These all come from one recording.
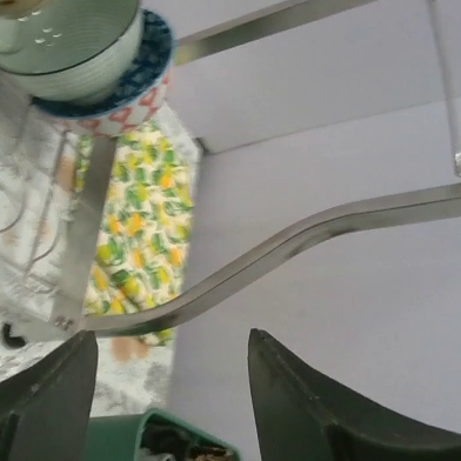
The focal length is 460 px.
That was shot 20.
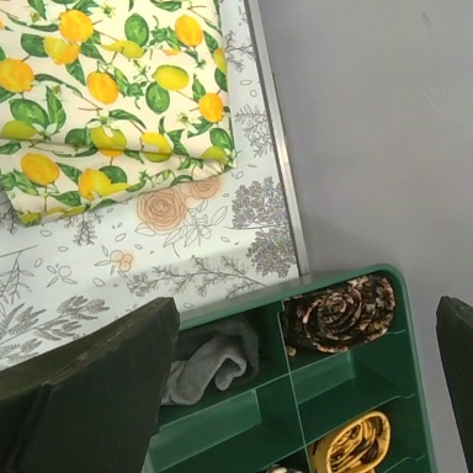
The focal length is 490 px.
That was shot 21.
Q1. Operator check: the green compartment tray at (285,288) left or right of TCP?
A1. Left

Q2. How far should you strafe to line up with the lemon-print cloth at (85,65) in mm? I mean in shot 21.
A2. Left: 152 mm

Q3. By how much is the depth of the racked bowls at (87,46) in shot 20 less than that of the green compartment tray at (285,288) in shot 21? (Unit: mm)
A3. 66 mm

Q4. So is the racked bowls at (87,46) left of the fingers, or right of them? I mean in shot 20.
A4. Left

